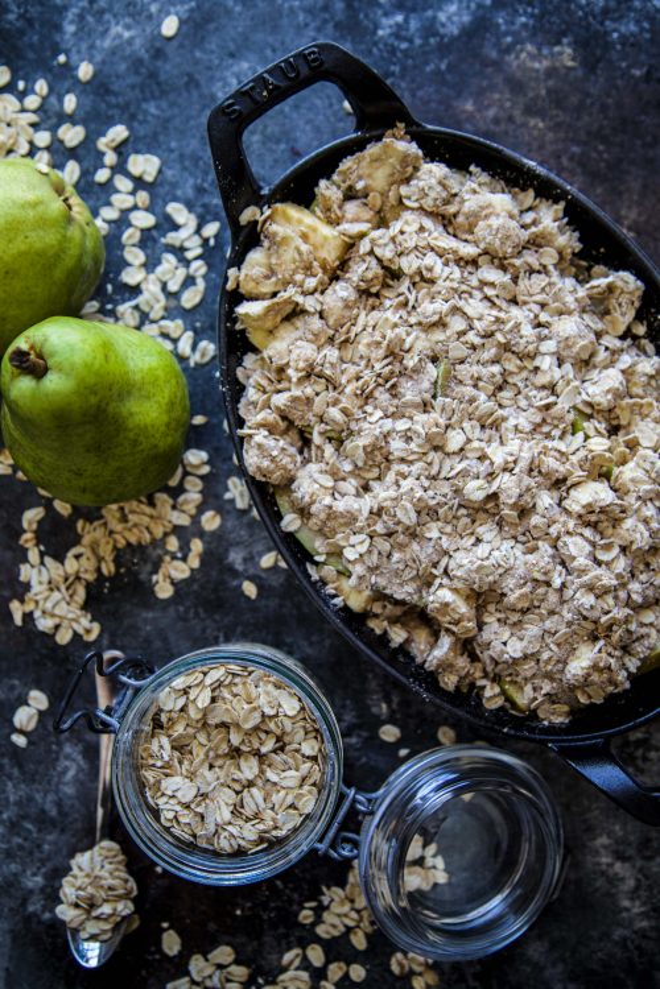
longest extent of the staub baking dish handle seen at (280, 89) - 2.9 inches
the glass jar seen at (407, 841) length estimate - 9.0 inches
